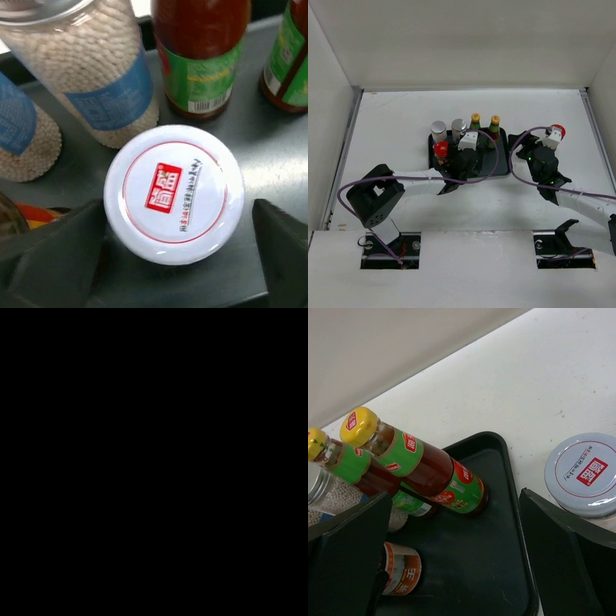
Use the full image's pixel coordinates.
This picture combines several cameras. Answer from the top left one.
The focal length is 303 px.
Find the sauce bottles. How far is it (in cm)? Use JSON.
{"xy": [201, 53], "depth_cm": 15.5}
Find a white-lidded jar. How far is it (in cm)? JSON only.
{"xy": [173, 194], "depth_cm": 12.7}
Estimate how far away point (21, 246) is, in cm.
8.7
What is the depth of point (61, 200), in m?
0.227
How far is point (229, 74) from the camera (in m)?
0.187
